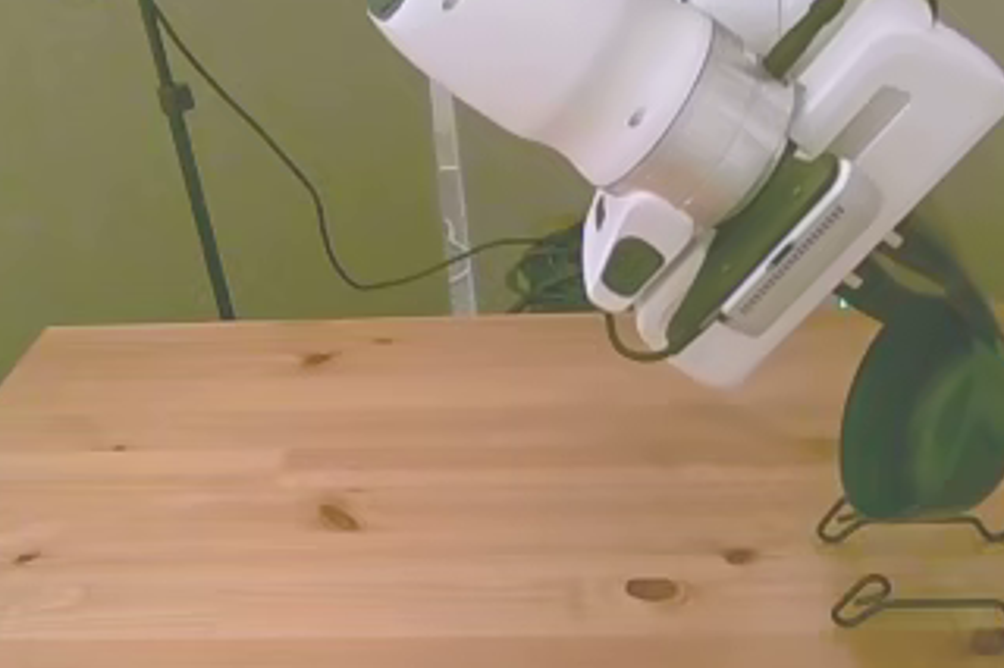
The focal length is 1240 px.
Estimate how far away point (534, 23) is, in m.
0.471
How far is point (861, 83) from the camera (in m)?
0.516
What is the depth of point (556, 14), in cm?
47.2
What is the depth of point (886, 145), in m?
0.535
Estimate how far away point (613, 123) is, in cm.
50.0
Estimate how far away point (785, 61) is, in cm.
52.3
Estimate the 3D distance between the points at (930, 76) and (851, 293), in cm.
11.4
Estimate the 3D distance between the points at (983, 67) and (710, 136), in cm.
11.9
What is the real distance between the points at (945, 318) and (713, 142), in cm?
16.9
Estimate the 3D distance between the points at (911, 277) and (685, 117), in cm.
15.4
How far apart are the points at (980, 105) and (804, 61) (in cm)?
7.6
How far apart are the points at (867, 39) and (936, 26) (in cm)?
3.3
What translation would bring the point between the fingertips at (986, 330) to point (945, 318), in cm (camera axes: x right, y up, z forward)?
-2.6, 0.5, -2.0
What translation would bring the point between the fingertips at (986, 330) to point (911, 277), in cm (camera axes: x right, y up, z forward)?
-4.7, 2.3, -3.5
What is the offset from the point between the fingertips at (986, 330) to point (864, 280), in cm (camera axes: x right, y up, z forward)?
-6.9, 2.2, -3.5
